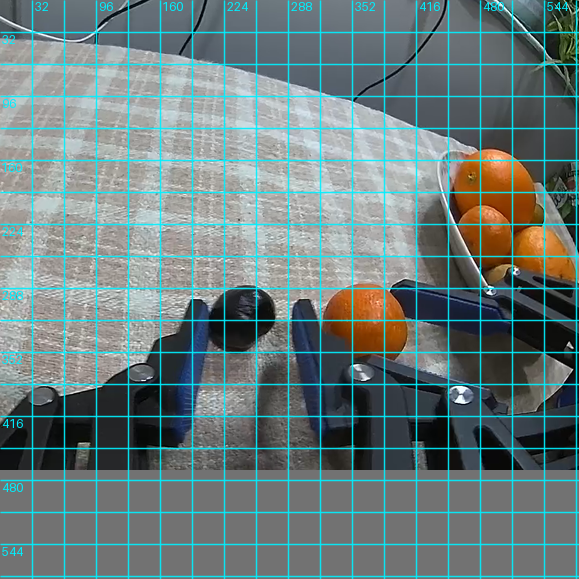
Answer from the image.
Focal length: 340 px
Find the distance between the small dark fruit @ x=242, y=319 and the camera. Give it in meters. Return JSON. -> {"result_m": 0.112}
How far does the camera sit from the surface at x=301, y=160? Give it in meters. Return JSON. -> {"result_m": 0.205}
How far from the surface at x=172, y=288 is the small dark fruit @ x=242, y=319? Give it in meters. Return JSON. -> {"result_m": 0.033}
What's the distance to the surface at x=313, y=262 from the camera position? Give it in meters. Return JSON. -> {"result_m": 0.164}
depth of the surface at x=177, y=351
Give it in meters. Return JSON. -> {"result_m": 0.085}
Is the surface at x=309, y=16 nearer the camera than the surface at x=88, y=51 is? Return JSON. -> {"result": false}
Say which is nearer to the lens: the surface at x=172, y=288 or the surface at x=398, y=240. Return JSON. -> {"result": "surface at x=172, y=288"}
